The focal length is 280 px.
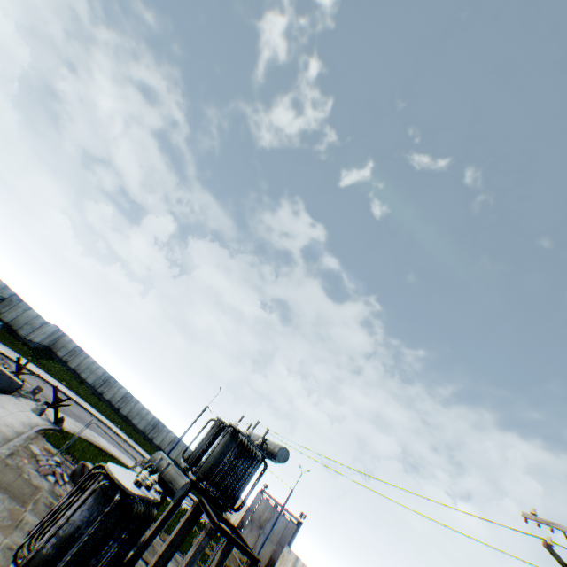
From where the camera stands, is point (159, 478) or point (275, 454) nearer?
point (159, 478)

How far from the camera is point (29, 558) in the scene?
7121mm

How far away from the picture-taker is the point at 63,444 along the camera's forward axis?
17734mm

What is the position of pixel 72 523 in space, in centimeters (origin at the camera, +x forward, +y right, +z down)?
(786, -585, 664)

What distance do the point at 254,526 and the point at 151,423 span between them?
22.8 m

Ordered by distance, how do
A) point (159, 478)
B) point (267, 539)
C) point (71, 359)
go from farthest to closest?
point (71, 359) > point (267, 539) > point (159, 478)

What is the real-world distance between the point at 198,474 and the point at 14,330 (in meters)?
34.3

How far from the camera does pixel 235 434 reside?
14.4 meters

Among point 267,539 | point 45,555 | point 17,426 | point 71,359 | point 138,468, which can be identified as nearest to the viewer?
point 45,555

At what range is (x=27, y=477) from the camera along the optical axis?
38.1 ft

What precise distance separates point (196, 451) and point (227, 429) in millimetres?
2731

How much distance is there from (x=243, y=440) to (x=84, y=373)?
143ft

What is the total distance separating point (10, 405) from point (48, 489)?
7.28 meters

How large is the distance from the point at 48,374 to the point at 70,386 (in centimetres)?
484

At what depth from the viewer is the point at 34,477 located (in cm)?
1201

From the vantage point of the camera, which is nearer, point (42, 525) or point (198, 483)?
point (42, 525)

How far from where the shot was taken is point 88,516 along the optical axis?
7949 mm

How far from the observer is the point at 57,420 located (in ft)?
64.7

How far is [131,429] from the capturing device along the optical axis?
44.0 m

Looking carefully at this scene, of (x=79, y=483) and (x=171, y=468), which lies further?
(x=171, y=468)

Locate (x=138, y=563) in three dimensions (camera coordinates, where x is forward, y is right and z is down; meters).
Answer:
(12.83, -6.55, 12.65)

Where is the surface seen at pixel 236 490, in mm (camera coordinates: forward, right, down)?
(13773, -2260, 10050)

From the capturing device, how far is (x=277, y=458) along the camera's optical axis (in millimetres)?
14805
